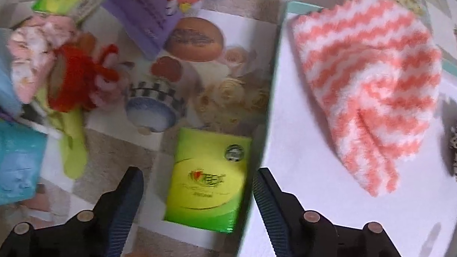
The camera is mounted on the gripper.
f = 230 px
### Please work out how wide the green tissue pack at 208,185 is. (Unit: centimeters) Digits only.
4.6

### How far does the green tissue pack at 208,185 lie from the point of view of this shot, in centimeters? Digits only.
13.6

